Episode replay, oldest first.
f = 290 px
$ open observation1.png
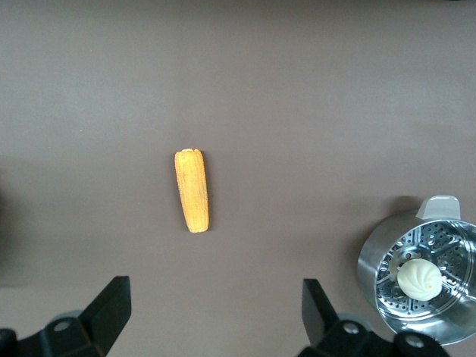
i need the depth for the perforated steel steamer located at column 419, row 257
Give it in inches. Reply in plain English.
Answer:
Somewhere near 23.2 inches.
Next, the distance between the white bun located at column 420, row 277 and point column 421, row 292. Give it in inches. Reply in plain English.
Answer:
I'd say 1.2 inches.
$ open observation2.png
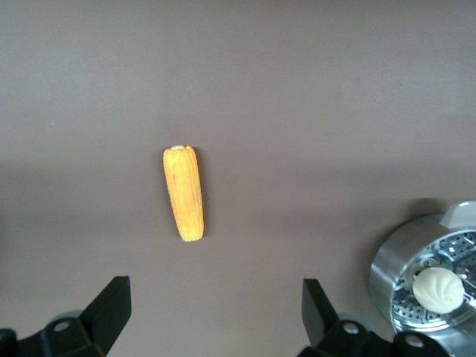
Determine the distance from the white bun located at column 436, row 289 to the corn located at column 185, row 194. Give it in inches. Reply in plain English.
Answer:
Estimated: 17.7 inches.
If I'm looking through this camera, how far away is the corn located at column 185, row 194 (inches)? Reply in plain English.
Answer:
Close to 17.8 inches.
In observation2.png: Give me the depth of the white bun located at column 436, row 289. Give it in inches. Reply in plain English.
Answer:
Depth: 19.3 inches.
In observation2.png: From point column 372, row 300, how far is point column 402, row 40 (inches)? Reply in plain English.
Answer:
Just about 17.5 inches.
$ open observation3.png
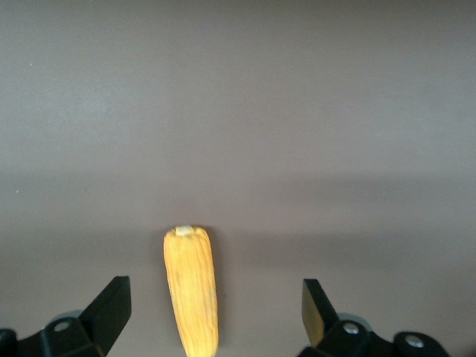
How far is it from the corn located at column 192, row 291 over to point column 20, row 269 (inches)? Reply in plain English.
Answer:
8.8 inches or so.
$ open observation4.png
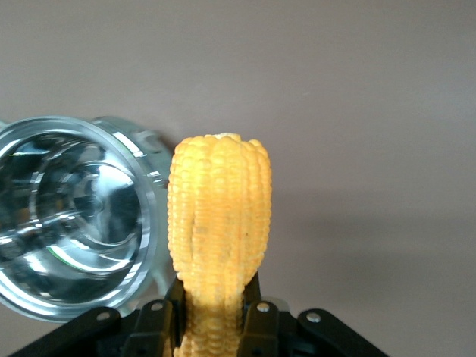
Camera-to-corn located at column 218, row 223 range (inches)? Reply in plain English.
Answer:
I'd say 4.9 inches.
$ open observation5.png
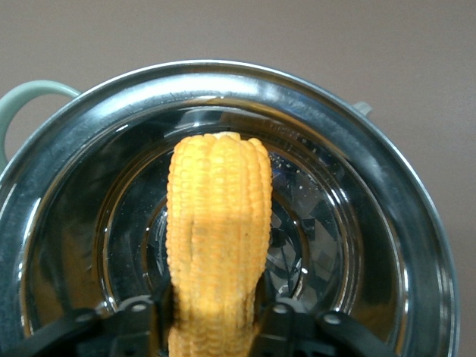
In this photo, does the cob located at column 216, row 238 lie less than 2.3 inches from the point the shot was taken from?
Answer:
no
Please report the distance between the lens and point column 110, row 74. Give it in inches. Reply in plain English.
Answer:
Point column 110, row 74 sits about 11.3 inches away.
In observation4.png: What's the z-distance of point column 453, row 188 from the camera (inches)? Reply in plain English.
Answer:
It's 16.3 inches away.
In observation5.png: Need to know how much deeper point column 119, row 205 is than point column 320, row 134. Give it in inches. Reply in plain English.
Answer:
About 2.2 inches further away.
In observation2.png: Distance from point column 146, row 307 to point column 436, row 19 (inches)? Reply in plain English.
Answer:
Around 27.0 inches, point to point.
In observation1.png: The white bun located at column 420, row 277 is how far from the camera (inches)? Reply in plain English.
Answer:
21.4 inches or so.
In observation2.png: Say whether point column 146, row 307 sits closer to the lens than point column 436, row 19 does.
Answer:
no
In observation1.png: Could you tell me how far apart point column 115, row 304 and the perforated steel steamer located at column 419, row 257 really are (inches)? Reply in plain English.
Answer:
Close to 24.8 inches.
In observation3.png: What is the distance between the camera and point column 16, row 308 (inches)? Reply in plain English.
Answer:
14.2 inches or so.
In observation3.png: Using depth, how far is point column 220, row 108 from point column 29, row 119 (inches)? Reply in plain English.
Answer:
Roughly 8.6 inches.
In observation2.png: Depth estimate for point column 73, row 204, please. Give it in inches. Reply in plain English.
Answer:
19.6 inches from the camera.
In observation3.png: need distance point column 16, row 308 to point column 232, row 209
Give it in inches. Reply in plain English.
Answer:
Somewhere around 11.7 inches.
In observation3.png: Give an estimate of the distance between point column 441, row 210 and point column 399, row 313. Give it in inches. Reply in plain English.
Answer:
That's roughly 5.3 inches.
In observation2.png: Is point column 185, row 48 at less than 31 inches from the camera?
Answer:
yes
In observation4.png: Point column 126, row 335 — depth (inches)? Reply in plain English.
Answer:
About 4.2 inches from the camera.
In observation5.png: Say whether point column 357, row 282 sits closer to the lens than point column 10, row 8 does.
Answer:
yes
